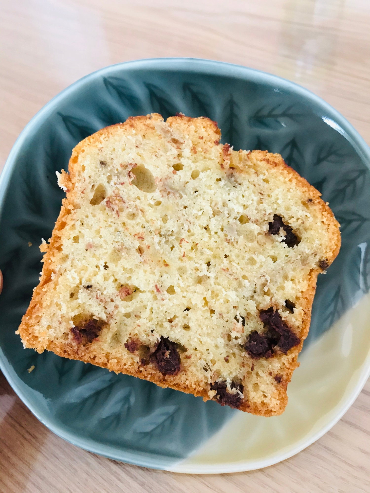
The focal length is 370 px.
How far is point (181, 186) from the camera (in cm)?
12.1
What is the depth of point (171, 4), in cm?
16.4
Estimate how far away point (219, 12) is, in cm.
16.2
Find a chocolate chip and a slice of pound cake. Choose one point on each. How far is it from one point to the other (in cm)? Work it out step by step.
Chocolate chip: at (270, 336), depth ≈ 11.7 cm
Slice of pound cake: at (184, 263), depth ≈ 11.9 cm
Gap across the image ≈ 3.5 cm
Depth gap = 11.9 − 11.7 = 0.2 cm
Distance = √(gap across the image² + depth gap²) = √(3.5² + 0.2²) = 3.5 cm
